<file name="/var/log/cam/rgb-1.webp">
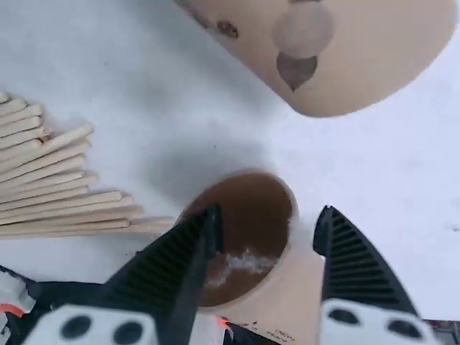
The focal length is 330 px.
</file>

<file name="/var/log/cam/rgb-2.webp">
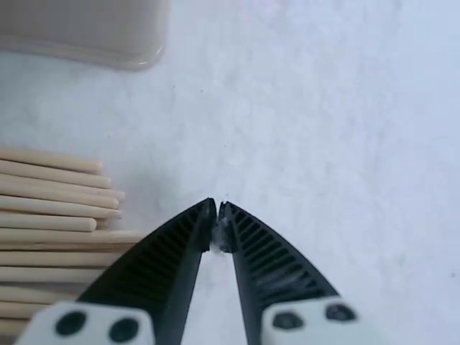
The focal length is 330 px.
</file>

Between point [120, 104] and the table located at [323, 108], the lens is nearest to point [120, 104].
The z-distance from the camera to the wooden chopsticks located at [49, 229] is 14.8 cm.
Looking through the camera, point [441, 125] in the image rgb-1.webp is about 14.7 cm away.
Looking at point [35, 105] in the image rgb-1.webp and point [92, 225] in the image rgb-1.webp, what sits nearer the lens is point [35, 105] in the image rgb-1.webp.
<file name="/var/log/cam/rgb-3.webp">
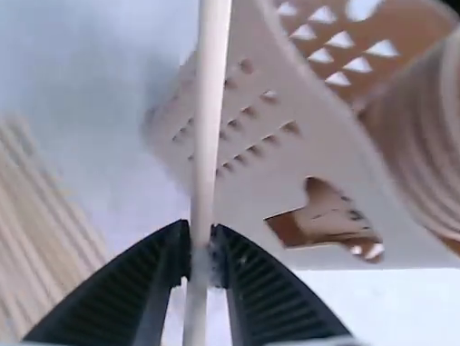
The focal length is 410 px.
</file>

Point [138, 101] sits 28.9 cm from the camera.
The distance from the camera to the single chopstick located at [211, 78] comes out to 11.4 cm.
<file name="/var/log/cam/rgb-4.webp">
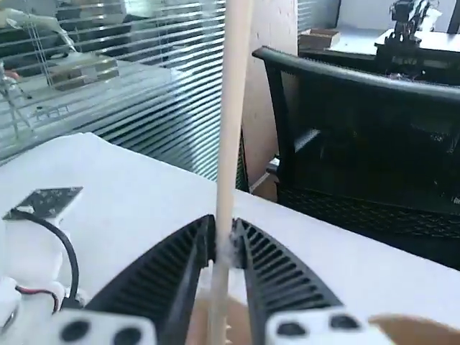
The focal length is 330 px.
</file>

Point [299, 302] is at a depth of 8.4 cm.
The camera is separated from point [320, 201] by 65.0 cm.
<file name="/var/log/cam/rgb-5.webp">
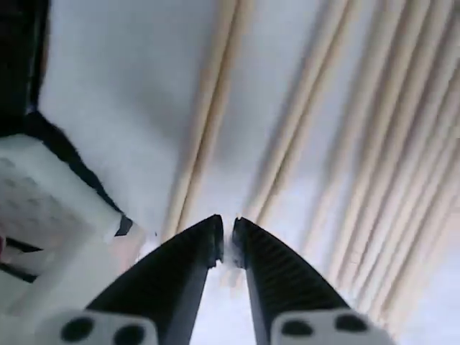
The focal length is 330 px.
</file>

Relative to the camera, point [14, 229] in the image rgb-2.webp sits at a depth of 14.4 cm.
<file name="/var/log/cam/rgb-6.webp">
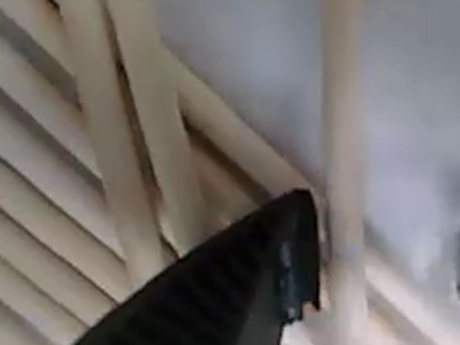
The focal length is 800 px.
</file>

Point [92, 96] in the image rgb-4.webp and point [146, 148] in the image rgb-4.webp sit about 21.8 cm from each other.
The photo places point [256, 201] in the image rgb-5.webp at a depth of 16.6 cm.
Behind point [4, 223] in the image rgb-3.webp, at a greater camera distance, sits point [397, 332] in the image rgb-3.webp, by 12.4 cm.
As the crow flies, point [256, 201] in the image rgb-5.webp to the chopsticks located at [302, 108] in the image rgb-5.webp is 5.2 cm.
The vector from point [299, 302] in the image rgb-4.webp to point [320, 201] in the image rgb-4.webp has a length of 59.2 cm.
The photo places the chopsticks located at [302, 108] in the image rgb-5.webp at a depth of 14.4 cm.
